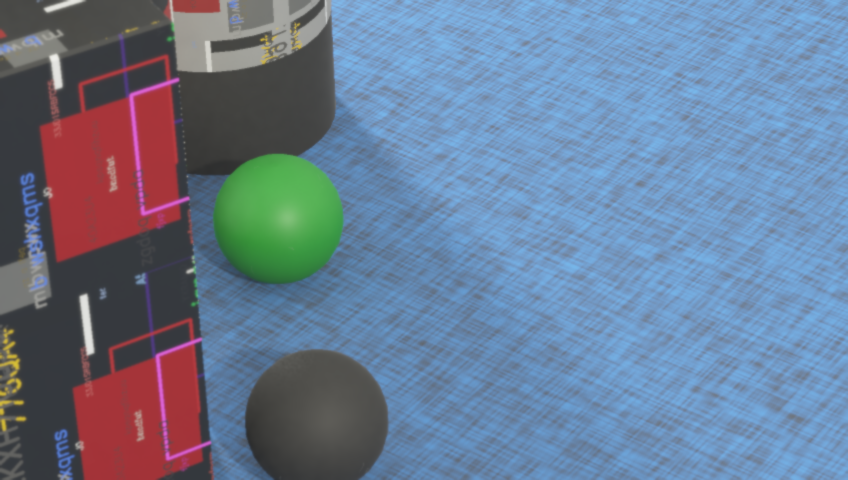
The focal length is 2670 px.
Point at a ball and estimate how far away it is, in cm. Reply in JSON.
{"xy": [278, 219], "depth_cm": 79.7}
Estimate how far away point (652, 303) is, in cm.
81.2
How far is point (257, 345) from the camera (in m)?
0.799
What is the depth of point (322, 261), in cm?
81.0
